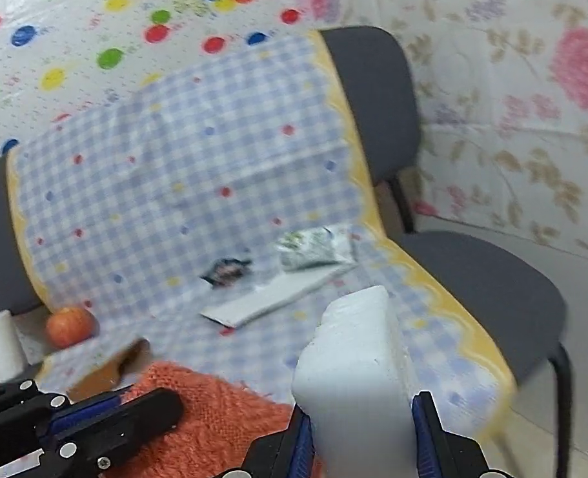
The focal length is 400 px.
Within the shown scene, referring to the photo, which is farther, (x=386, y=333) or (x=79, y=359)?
(x=79, y=359)

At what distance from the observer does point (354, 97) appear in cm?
58.1

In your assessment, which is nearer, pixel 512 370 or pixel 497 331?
pixel 512 370

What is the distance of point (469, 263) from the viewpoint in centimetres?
42.0

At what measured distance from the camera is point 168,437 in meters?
0.13

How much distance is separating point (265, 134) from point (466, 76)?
329mm

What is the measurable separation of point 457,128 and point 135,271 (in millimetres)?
575

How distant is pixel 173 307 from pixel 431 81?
1.883 feet

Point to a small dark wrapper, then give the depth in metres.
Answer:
[228, 270], 0.576 metres

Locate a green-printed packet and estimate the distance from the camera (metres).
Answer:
(314, 248), 0.546 metres

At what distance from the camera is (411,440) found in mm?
97

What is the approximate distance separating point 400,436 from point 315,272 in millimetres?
443

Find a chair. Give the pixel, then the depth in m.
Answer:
(488,280), 0.371 m

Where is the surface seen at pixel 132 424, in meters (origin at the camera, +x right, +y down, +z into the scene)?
(-0.061, 0.063, 0.124)

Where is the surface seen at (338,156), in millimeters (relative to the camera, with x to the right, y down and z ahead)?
(64, -125, 591)

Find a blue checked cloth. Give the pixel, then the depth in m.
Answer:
(178, 177), 0.586 m

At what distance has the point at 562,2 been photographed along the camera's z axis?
1.179 ft

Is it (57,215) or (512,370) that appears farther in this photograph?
(57,215)

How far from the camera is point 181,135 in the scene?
583mm

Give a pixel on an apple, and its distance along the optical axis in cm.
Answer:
[70, 325], 55.3 cm

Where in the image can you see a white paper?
(275, 296)

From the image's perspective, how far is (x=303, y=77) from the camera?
0.58 meters

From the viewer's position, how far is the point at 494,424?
0.860 ft
